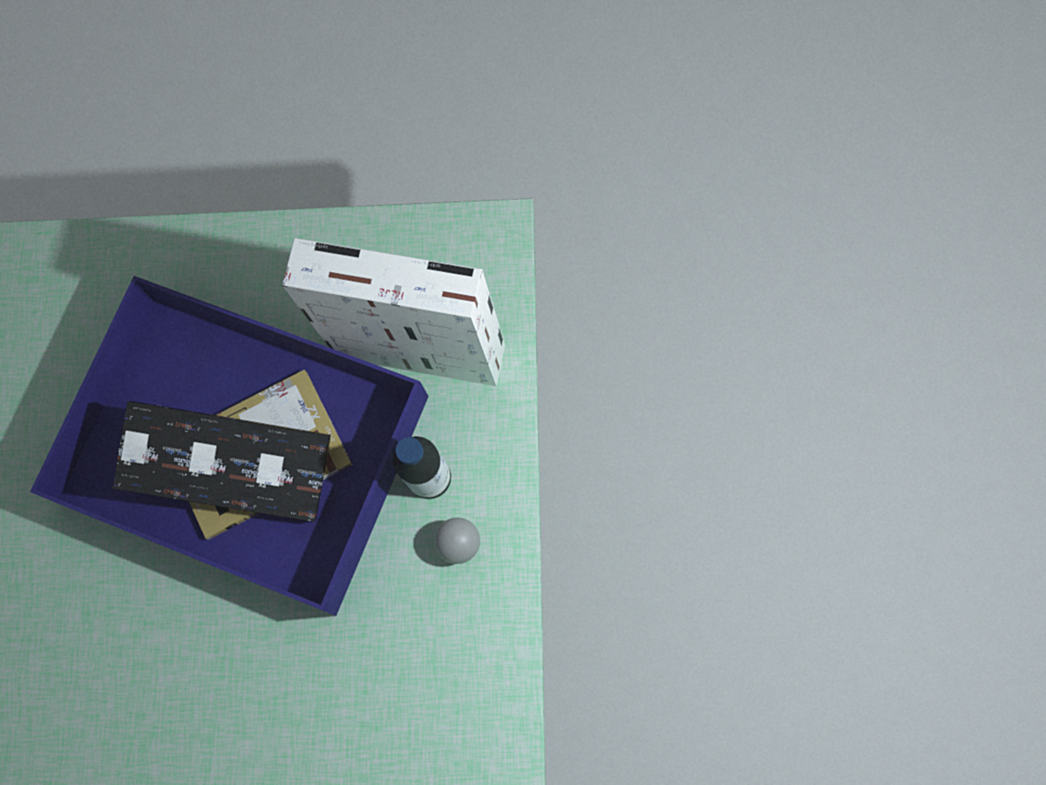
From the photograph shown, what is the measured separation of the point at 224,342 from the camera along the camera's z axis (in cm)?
174.9

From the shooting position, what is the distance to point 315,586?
1.659 m

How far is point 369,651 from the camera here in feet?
5.370

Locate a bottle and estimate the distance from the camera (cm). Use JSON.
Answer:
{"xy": [421, 467], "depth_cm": 154.7}

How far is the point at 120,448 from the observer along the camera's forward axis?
5.364 ft

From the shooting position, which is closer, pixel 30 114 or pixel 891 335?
pixel 891 335

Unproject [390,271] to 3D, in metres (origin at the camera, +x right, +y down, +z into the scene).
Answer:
(-0.145, -0.131, 1.450)

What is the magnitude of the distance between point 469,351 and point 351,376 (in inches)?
8.88

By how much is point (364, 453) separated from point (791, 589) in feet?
2.999

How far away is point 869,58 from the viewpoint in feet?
8.236

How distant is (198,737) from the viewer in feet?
5.335

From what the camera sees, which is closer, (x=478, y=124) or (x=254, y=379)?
(x=254, y=379)

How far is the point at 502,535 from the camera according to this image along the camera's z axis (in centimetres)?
166.1

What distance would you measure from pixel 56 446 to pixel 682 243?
122.5cm

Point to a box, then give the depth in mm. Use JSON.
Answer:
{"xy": [221, 461], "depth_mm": 1644}

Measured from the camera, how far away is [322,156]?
2.544m

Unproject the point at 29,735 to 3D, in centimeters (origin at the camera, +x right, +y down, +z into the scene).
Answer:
(-60.8, 42.2, 164.2)

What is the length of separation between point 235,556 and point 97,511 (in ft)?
0.633

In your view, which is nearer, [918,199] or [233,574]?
[233,574]
